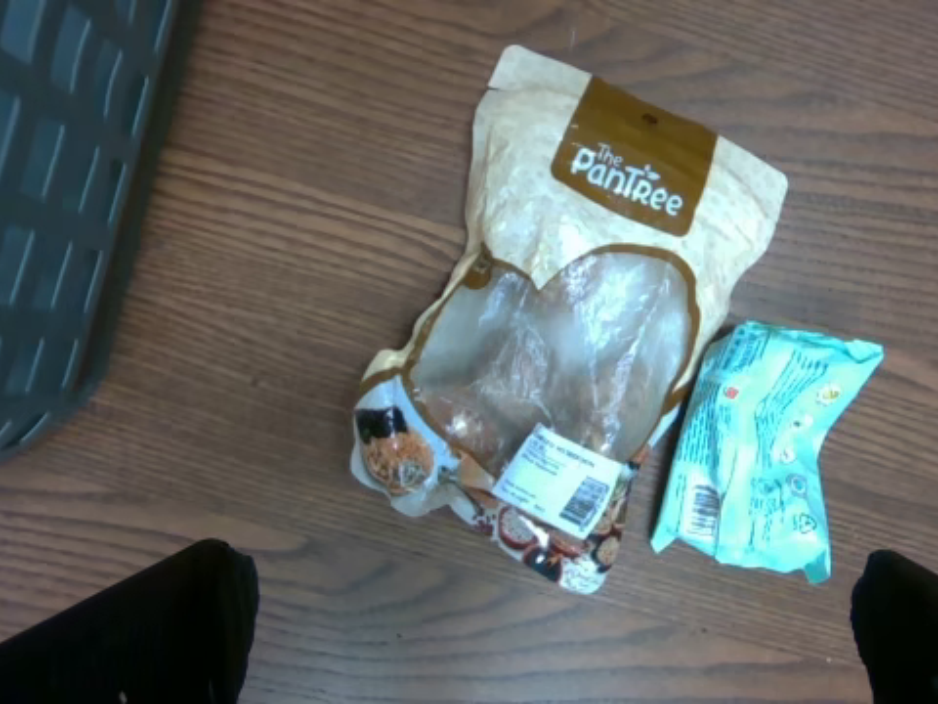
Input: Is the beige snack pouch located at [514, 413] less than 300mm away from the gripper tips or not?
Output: yes
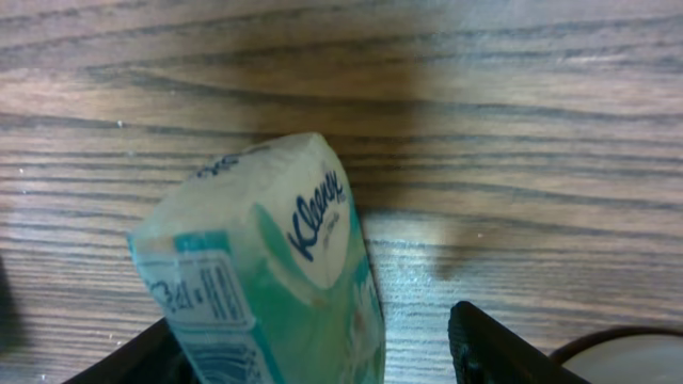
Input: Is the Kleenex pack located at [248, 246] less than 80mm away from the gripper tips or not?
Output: yes
